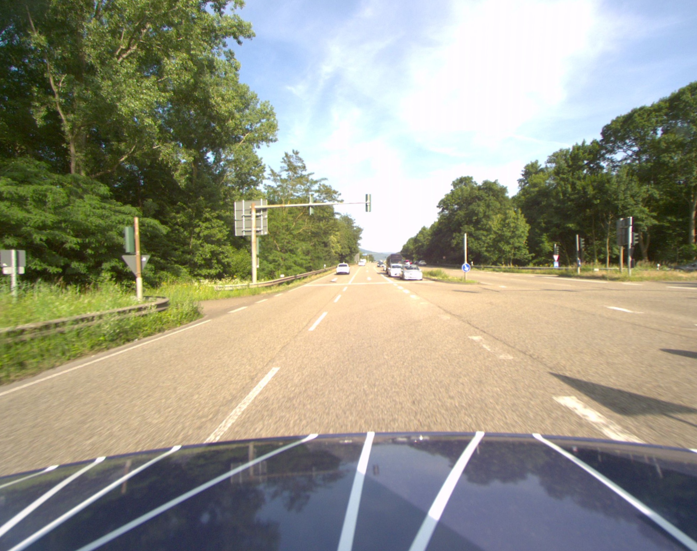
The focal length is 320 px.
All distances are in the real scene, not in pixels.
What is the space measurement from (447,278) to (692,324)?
19.1m

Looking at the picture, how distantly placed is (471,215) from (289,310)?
184 ft

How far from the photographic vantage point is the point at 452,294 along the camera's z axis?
50.7ft

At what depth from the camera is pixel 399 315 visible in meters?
10.2

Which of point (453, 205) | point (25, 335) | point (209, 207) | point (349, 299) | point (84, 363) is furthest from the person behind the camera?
point (453, 205)

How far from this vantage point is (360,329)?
8605 millimetres

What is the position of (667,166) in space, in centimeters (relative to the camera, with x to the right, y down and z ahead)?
(4724, -1610, 4408)

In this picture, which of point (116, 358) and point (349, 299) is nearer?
point (116, 358)

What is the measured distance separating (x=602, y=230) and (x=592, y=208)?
23.4 feet

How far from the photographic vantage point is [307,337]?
782cm

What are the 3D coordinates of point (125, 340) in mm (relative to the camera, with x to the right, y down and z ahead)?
(-4933, 1449, 7628)

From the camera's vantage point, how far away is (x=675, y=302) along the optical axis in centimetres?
1010

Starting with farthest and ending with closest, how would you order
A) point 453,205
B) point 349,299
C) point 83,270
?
point 453,205, point 83,270, point 349,299

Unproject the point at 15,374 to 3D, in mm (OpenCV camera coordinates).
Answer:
(-5195, 1539, 5505)

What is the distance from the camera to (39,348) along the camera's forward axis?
20.0ft

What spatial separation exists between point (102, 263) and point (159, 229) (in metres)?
5.44

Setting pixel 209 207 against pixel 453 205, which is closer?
pixel 209 207

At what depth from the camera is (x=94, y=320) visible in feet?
25.8

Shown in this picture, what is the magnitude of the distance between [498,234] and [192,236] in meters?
44.1

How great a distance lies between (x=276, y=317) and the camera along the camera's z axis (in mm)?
11159

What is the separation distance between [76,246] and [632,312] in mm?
30635

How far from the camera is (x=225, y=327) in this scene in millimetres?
9922

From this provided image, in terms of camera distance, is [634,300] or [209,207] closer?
[634,300]
